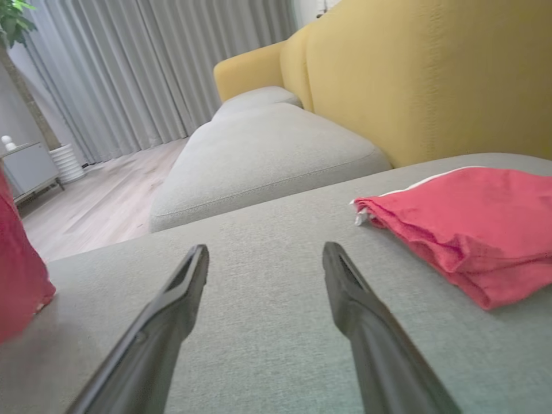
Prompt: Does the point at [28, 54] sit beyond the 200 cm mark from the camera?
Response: yes

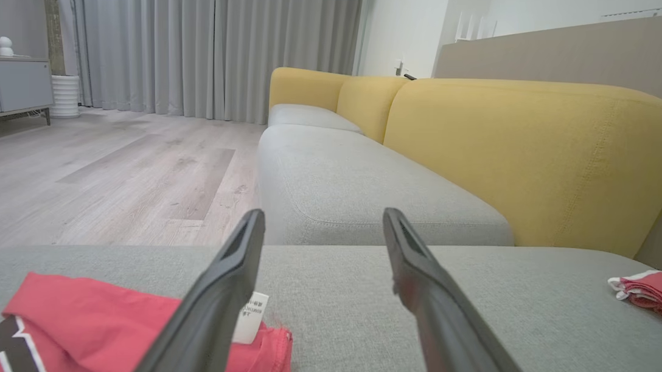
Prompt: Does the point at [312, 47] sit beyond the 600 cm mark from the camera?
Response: no

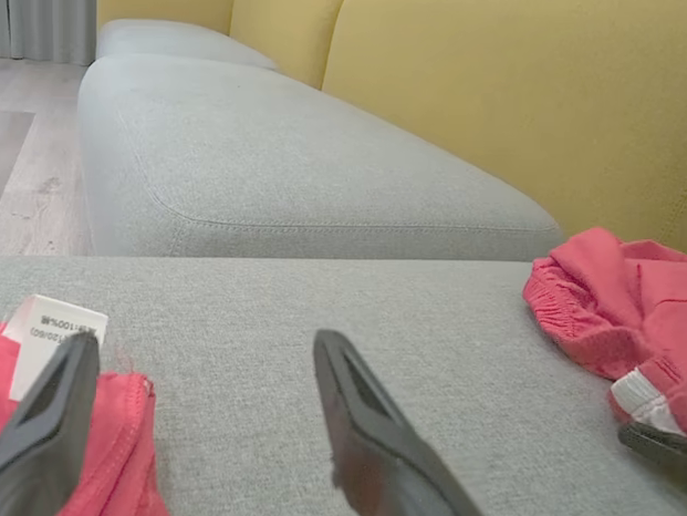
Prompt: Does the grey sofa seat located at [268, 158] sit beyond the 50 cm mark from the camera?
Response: yes

